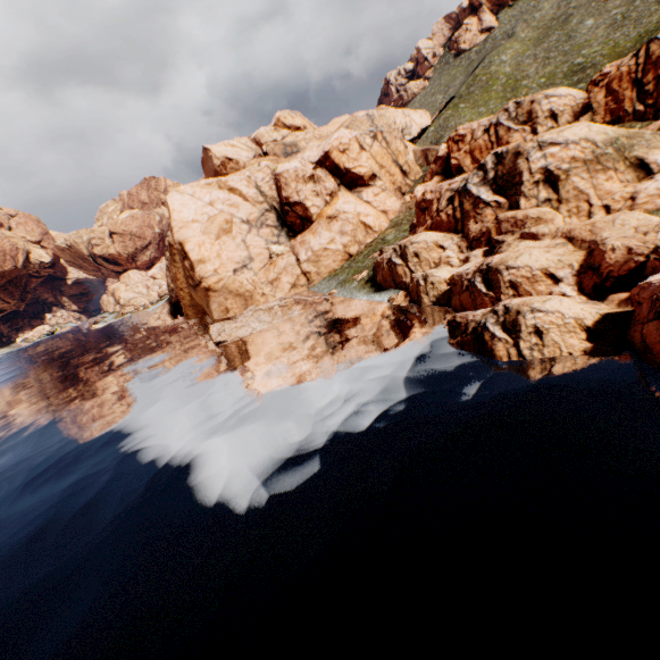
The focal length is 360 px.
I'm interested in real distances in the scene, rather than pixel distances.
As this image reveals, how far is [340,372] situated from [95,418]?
1928 cm

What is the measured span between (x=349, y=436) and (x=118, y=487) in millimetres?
11115

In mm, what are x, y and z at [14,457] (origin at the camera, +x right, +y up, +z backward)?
(-21438, -8626, -24434)

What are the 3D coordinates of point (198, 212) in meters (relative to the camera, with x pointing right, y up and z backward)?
(-20.17, 17.88, -55.44)

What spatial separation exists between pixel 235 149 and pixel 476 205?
6197 cm

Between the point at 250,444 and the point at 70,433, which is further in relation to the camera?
the point at 70,433

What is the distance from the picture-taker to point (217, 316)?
50626mm

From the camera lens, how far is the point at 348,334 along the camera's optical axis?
2750 cm

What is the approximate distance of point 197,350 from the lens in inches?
1465

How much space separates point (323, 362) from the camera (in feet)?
77.4

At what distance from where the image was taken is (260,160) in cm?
6554

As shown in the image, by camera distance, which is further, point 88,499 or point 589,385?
point 88,499

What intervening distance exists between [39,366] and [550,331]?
73351mm

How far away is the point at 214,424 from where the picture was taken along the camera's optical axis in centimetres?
1997

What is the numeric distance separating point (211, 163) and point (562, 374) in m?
71.1

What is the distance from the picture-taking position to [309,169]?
58248 mm

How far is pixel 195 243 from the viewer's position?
52.4m

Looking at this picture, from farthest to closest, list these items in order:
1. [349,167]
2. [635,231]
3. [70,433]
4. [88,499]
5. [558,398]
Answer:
[349,167] > [70,433] > [635,231] > [88,499] > [558,398]

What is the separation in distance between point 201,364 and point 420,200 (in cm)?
2675

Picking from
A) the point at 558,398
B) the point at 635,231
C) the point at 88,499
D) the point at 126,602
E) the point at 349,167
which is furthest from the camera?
the point at 349,167

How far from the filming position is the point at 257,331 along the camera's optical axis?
3703 cm

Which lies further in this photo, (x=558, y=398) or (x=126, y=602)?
(x=558, y=398)

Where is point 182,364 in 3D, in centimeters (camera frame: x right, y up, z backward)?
(-1386, -319, -3393)
